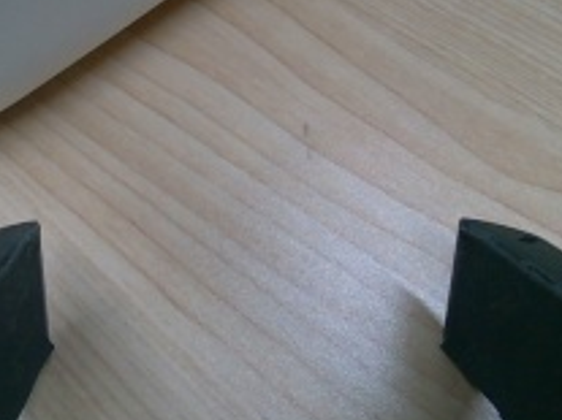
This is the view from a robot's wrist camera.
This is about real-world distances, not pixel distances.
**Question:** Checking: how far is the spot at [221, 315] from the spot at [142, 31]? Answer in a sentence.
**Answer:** The distance of the spot at [221, 315] from the spot at [142, 31] is about 7.4 cm.

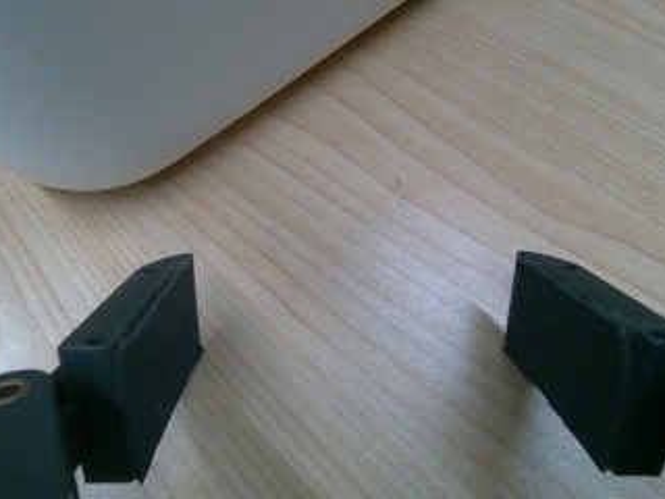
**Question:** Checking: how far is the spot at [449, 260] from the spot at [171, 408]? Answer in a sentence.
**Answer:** The distance of the spot at [449, 260] from the spot at [171, 408] is about 7.6 cm.

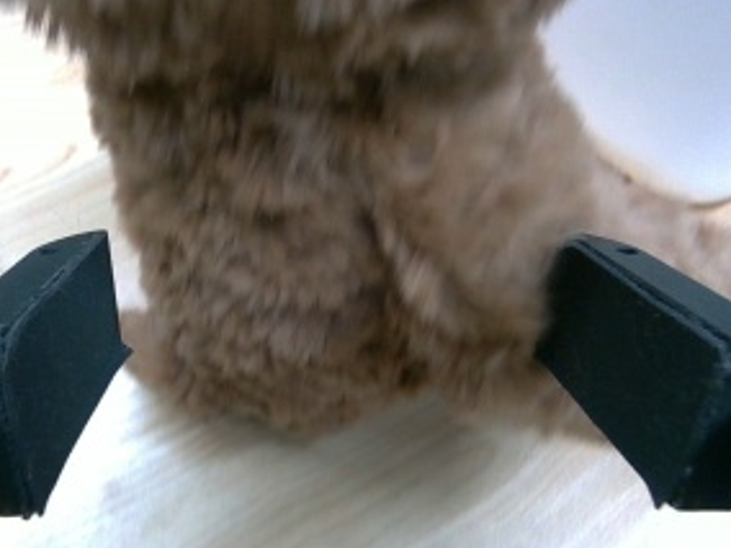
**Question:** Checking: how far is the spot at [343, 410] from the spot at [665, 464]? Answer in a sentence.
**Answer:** The distance of the spot at [343, 410] from the spot at [665, 464] is about 9.9 cm.

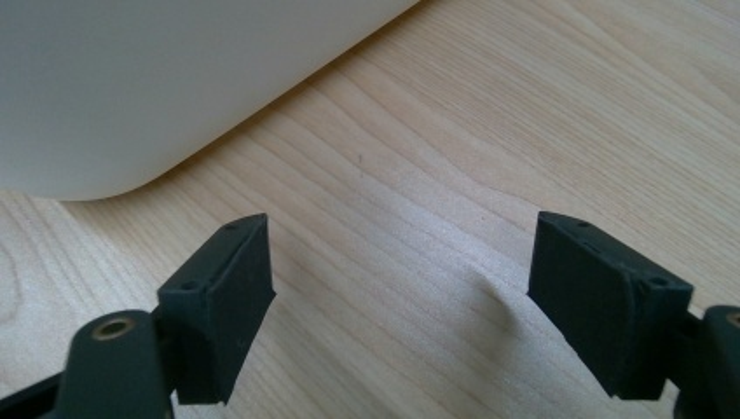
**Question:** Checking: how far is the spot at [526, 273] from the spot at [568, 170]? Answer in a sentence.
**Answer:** The distance of the spot at [526, 273] from the spot at [568, 170] is about 4.5 cm.

